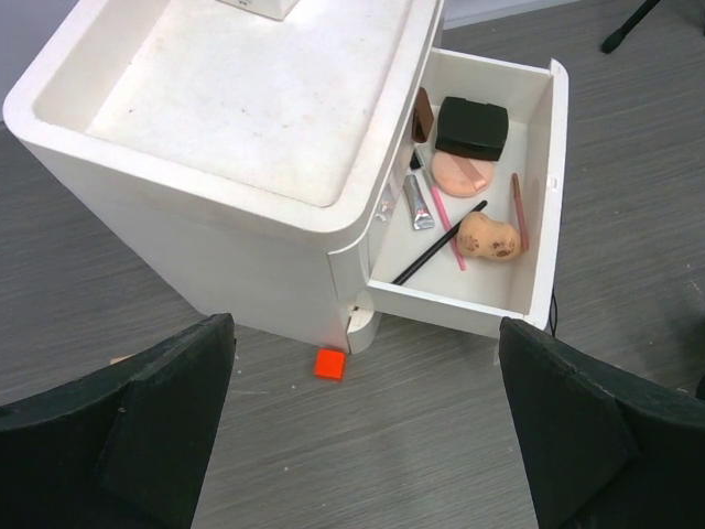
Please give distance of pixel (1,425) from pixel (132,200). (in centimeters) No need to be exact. That's roughly 24 cm.
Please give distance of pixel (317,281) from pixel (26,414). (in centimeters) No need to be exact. That's roughly 23 cm.
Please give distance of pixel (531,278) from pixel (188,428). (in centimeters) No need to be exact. That's roughly 29 cm.
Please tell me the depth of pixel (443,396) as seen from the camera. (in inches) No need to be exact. 18 in, roughly.
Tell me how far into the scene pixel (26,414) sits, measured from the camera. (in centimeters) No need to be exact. It's 7 cm away.
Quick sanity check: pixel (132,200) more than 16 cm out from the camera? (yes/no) Yes.
